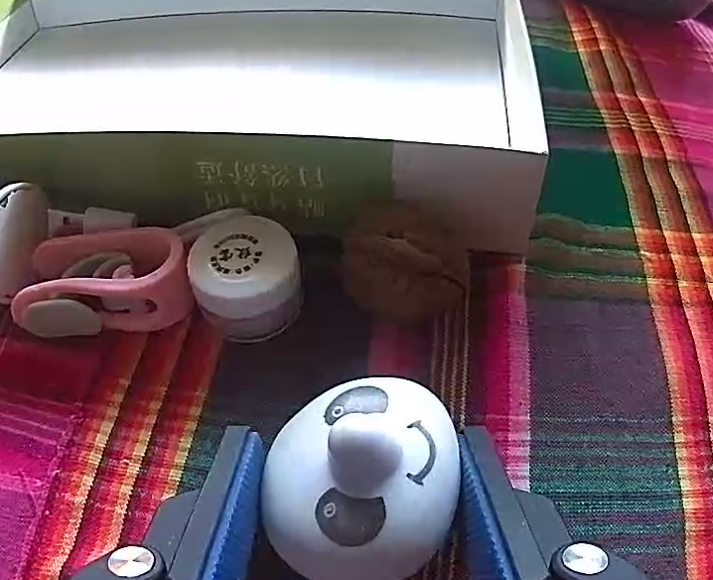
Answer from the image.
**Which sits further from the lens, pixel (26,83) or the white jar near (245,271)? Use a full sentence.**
From the camera's viewpoint, the farther of the white jar near (245,271) and pixel (26,83) is pixel (26,83).

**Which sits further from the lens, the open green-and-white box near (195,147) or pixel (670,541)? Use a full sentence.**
From the camera's viewpoint, the farther of pixel (670,541) and the open green-and-white box near (195,147) is the open green-and-white box near (195,147).

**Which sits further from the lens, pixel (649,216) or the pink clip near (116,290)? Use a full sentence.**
From the camera's viewpoint, the farther of the pink clip near (116,290) and pixel (649,216) is pixel (649,216).

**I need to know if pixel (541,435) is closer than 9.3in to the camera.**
Yep

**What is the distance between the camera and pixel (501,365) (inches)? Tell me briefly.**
The camera is separated from pixel (501,365) by 5.6in.

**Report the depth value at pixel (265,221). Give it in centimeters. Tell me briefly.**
The z-distance from the camera to pixel (265,221) is 14.9cm.

